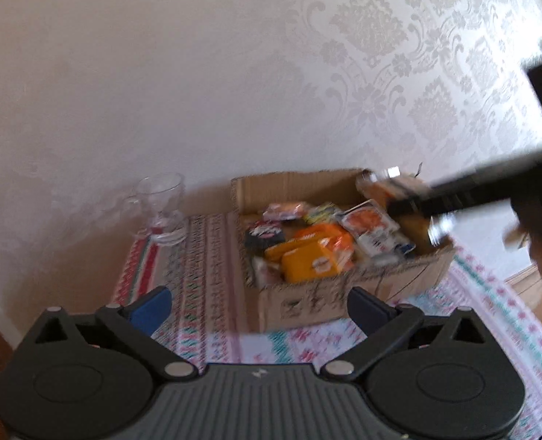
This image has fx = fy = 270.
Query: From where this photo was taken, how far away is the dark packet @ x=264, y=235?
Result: approx. 35.6 cm
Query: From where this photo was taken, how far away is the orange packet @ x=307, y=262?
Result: approx. 27.5 cm
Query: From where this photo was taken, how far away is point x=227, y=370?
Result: approx. 5.9 cm
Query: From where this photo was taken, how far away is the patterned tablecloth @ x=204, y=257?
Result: approx. 37.9 cm
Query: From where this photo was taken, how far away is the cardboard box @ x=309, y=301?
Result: approx. 24.5 cm
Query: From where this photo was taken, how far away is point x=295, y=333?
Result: approx. 26.5 cm
